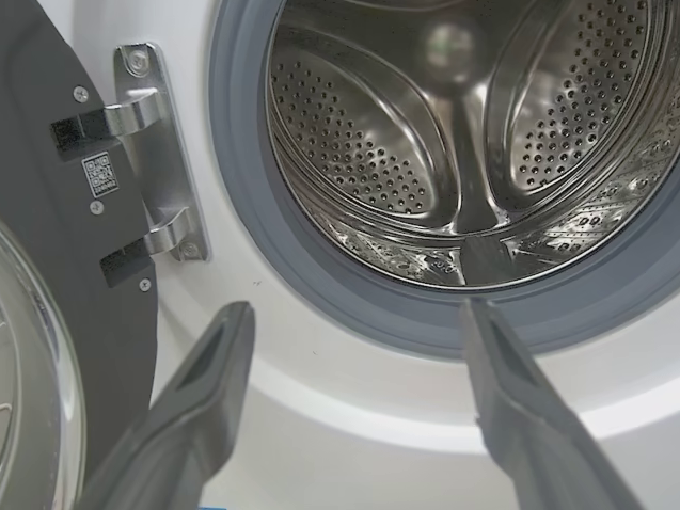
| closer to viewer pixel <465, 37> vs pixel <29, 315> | pixel <29, 315> |
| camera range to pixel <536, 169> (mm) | 727 |
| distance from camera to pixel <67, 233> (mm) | 281 |
